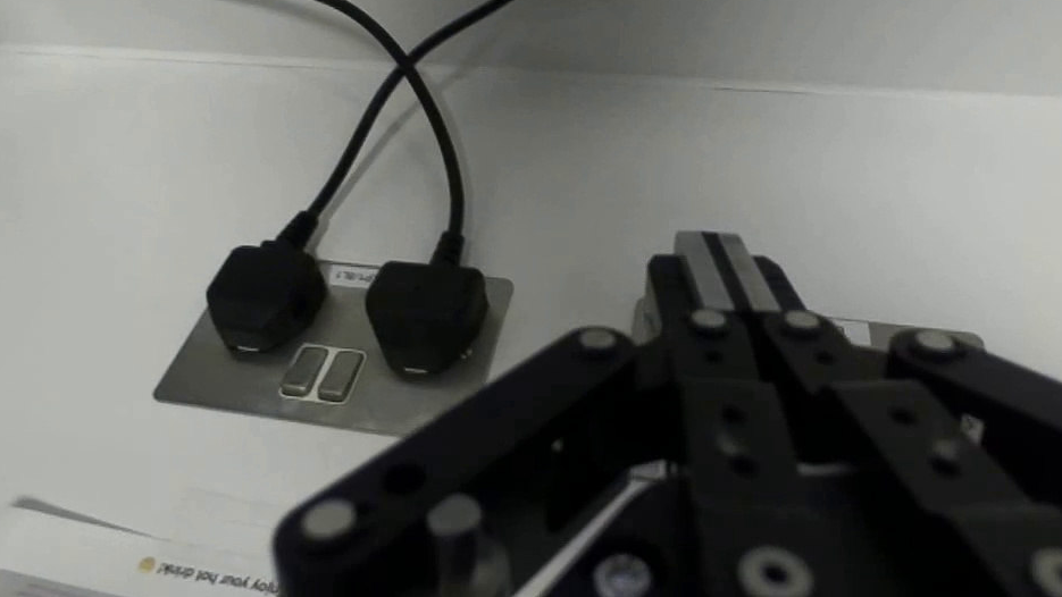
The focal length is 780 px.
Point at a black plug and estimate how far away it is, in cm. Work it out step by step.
Location: (425, 295)
Opposite edges: (376, 336), (484, 280)
Apparent size = √((484 - 376)² + (336 - 280)²) = 122 px
Real size ≈ 5.2 cm
Depth = focal length × real size / apparent size = 780 × 5.2 / 122 = 33.2 cm
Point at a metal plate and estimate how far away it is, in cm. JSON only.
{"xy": [223, 380], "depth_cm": 34.6}
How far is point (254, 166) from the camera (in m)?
0.449
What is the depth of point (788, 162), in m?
0.412
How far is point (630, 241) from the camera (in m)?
0.383
